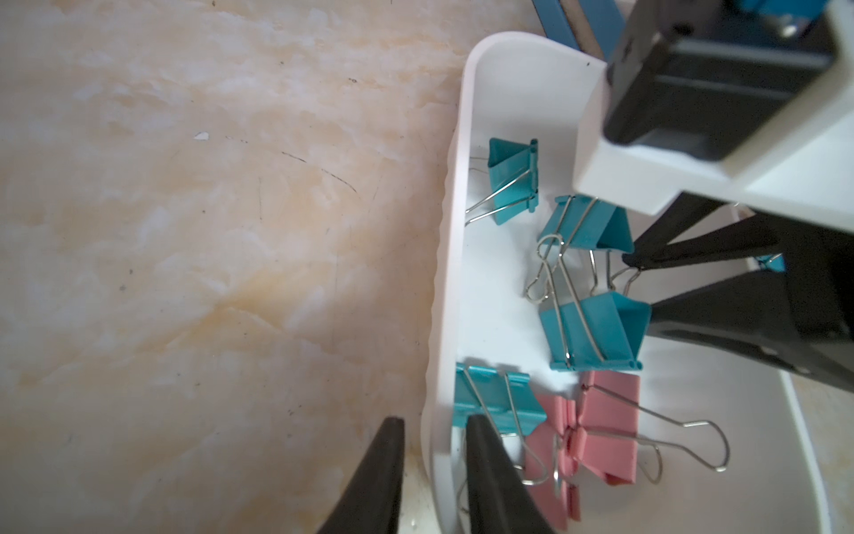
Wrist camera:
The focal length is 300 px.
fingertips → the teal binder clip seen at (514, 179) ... 0.125 m.
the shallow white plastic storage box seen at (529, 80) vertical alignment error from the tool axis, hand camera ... 0.099 m up.
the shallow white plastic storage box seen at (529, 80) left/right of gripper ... Right.
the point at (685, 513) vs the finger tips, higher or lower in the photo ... Lower.
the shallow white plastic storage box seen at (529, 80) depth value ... 0.188 m.
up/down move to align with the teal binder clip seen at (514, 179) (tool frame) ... 0.053 m up.
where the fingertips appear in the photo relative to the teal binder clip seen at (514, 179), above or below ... Below.
